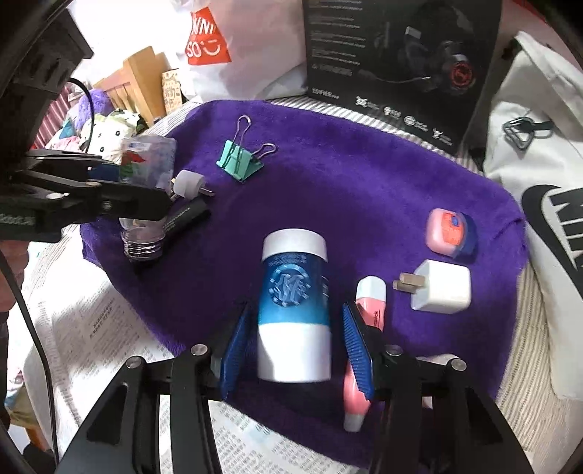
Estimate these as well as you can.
closer: point (347, 167) or the blue-and-white tube located at (294, 308):
the blue-and-white tube located at (294, 308)
the pink stick located at (372, 310)/point (383, 245) farther from lens:
point (383, 245)
viewer distance to the white adapter located at (189, 184):
168mm
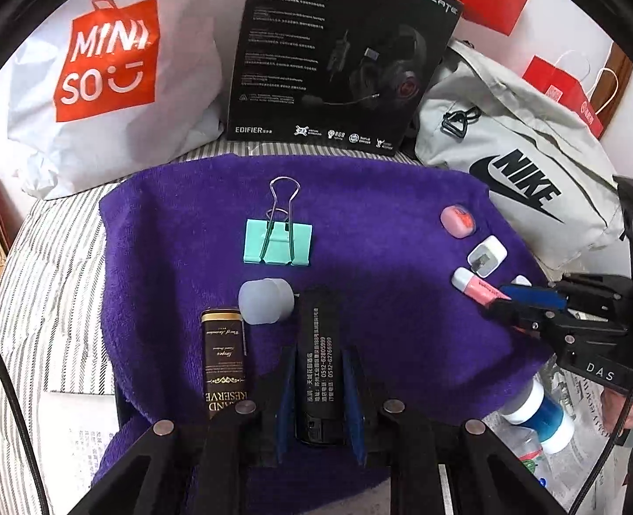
closer: the purple towel located at (366, 289) or the black headset box located at (340, 61):
the purple towel
point (248, 113)/the pale translucent cap located at (264, 300) farther from lens:
point (248, 113)
viewer distance to the mint-green binder clip located at (278, 242):
165mm
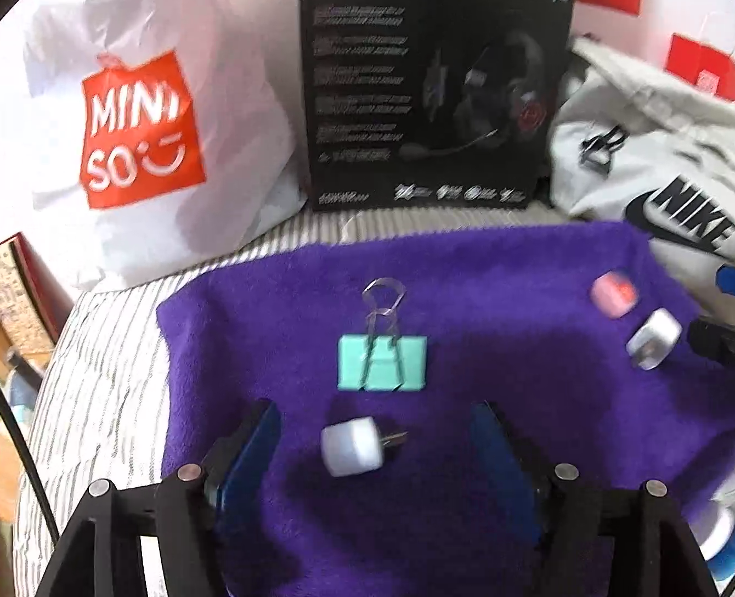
closer: the pink-orange block located at (613, 292) or the white plug adapter located at (352, 447):
the white plug adapter
the black headset box located at (431, 73)/point (538, 141) farther from lens:
point (538, 141)
viewer distance to the teal binder clip located at (383, 362):
161mm
